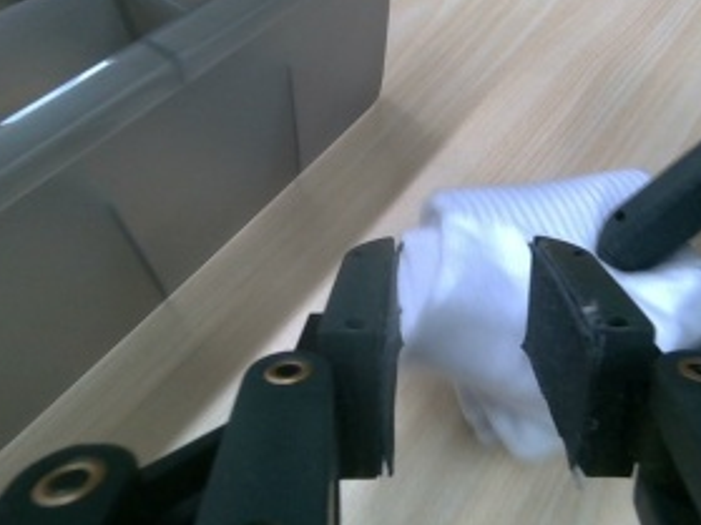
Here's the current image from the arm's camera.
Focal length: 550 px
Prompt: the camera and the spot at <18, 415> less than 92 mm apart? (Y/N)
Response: N

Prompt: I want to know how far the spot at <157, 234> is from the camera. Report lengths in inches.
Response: I'd estimate 6 in.

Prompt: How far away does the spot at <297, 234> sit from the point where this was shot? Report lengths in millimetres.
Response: Around 180 mm.

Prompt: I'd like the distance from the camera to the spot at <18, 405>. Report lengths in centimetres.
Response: About 14 cm from the camera.

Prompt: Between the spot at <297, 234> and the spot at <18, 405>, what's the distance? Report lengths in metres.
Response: It comes to 0.09 m.

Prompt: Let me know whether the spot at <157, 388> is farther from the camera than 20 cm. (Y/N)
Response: N

